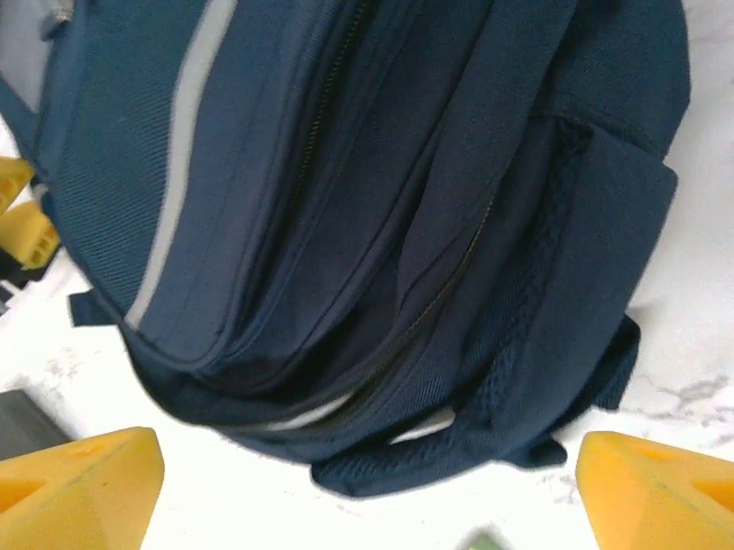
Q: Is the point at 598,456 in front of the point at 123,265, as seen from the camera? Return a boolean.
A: true
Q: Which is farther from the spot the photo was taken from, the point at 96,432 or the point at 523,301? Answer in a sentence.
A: The point at 96,432 is further.
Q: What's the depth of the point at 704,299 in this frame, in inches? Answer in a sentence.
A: I'd estimate 5.4 inches.
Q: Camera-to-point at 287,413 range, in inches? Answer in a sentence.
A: That's 6.0 inches.
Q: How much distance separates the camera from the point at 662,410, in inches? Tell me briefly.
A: Roughly 5.7 inches.
